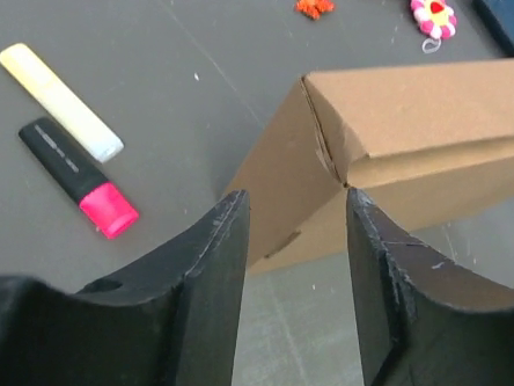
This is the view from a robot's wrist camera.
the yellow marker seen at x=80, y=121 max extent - 11.6 cm.
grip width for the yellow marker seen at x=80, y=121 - 2.3 cm.
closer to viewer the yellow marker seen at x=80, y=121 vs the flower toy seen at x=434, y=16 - The yellow marker.
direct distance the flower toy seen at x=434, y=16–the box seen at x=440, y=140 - 40.7 cm.
